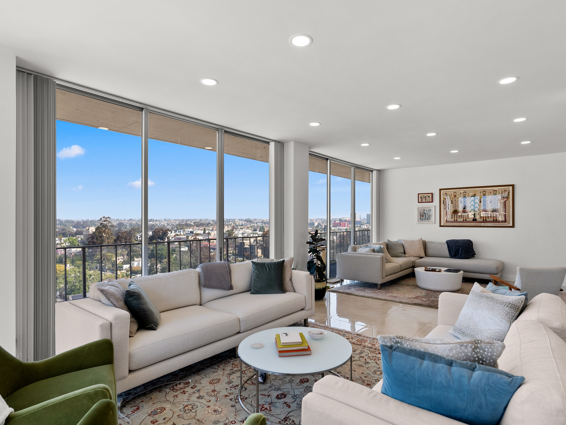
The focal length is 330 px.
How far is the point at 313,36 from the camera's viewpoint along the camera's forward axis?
2.21 metres

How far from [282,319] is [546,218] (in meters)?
5.83

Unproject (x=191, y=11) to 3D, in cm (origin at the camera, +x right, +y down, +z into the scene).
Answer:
(-55, -120, 198)

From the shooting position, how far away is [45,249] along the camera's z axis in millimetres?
2843

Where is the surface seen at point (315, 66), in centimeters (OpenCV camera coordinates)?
(27, -119, 266)

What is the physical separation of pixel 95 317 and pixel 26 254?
0.94 m

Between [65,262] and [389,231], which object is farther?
[389,231]

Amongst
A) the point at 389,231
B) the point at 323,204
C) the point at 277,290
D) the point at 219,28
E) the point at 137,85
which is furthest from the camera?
the point at 389,231

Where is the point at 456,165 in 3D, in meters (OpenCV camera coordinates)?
(3.90, -1.04, 7.17)

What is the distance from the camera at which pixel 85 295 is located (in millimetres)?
3374

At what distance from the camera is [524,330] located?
145 centimetres

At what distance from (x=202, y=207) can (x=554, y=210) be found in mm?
6450

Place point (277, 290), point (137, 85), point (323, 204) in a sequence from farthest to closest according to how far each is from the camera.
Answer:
1. point (323, 204)
2. point (277, 290)
3. point (137, 85)

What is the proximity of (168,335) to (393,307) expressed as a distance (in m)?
3.33

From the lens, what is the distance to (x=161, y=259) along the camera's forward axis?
3939 mm

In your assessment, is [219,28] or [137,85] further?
[137,85]

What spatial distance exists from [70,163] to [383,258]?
489 centimetres

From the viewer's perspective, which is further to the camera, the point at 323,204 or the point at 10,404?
the point at 323,204

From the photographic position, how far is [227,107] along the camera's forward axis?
12.2 feet

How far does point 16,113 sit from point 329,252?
535cm

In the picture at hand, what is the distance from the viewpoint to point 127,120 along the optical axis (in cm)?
363

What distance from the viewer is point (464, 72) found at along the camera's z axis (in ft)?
8.95

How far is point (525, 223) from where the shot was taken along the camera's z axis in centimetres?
634
